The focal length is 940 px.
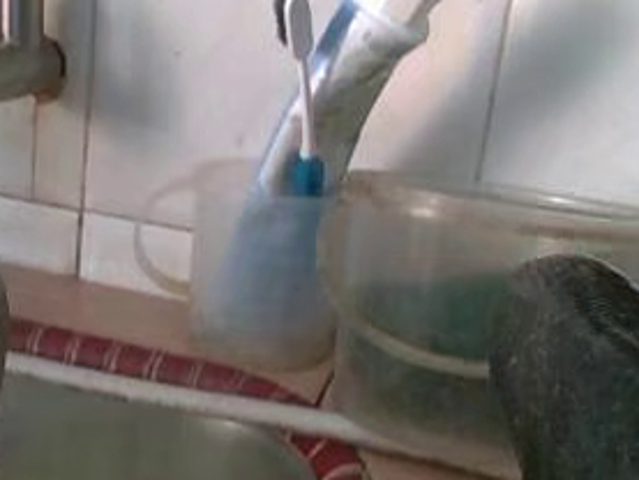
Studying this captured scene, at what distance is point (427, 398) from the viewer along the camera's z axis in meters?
0.331

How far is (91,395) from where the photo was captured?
15.20 inches

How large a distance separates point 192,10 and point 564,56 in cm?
16.5

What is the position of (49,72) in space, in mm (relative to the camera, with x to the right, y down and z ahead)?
(-132, -82, 438)

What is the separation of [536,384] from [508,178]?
0.339 m

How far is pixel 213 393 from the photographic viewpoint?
0.372 m

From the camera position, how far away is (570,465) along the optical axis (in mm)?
85

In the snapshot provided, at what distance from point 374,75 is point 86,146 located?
0.580ft

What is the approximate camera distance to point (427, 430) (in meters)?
0.335

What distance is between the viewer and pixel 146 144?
1.492 feet

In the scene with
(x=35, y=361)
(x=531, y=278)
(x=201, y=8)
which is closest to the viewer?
(x=531, y=278)

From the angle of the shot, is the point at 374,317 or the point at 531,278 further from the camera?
the point at 374,317

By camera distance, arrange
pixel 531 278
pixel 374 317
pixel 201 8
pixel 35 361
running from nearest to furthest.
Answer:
pixel 531 278
pixel 374 317
pixel 35 361
pixel 201 8

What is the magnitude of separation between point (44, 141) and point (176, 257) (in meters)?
0.092

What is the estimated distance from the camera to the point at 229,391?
38.7cm

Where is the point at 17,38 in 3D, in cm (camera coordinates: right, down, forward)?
(-14.0, -9.4, 41.4)

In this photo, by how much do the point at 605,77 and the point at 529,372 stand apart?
13.27 inches

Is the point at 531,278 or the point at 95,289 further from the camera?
the point at 95,289

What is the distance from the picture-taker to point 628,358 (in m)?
0.079

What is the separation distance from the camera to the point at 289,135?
365 millimetres

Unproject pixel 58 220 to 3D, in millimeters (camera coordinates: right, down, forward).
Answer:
(-138, -10, 474)

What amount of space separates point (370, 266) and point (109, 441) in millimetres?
144

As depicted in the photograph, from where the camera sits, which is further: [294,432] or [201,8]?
[201,8]
